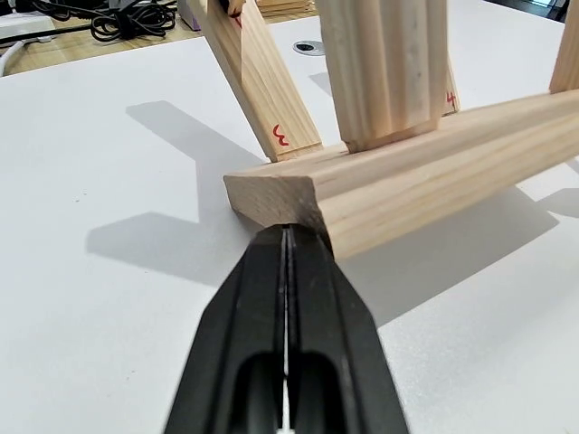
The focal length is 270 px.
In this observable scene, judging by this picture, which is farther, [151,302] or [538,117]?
[151,302]

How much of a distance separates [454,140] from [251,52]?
132 millimetres

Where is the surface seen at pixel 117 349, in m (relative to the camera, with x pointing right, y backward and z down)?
(-0.086, -0.138, 0.063)

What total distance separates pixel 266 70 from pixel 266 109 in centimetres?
2.4

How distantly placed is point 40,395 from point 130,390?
4.1 cm

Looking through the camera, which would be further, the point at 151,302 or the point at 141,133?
the point at 141,133

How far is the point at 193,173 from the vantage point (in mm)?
228

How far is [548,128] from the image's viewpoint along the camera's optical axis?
0.119 m

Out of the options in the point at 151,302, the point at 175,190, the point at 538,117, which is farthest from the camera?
the point at 175,190

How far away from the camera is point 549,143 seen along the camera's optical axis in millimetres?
120

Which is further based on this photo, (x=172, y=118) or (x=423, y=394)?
(x=172, y=118)

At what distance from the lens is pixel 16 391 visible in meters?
0.124

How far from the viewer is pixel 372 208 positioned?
0.288ft

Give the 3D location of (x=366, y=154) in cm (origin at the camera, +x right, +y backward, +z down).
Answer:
(2.7, -9.6, -2.5)

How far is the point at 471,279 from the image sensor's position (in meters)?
0.177

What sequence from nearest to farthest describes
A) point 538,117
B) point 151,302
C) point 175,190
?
point 538,117 < point 151,302 < point 175,190

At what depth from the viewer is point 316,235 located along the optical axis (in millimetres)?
83

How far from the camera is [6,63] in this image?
1.198 feet

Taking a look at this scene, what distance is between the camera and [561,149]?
0.409ft

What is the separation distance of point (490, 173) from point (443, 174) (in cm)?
2.5

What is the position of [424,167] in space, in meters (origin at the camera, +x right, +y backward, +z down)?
(0.047, -0.095, -0.020)

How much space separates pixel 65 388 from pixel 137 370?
0.032 m

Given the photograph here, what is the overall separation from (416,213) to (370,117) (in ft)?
0.131
